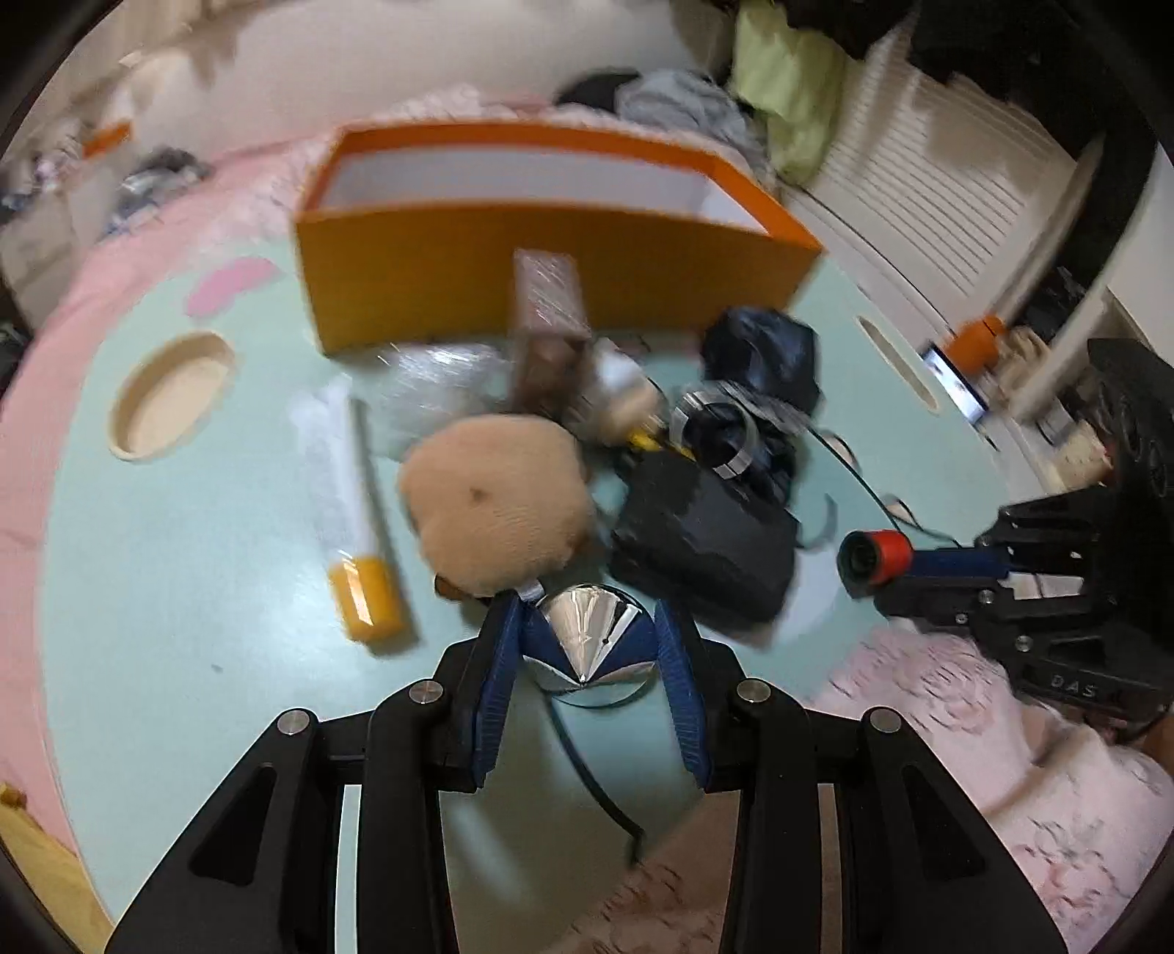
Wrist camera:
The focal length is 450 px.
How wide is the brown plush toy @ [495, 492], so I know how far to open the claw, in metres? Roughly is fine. 0.05 metres
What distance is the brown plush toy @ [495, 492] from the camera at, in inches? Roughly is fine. 5 inches
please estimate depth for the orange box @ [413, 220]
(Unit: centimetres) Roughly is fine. 12 centimetres
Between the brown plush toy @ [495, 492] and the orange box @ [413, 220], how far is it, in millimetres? 95 millimetres
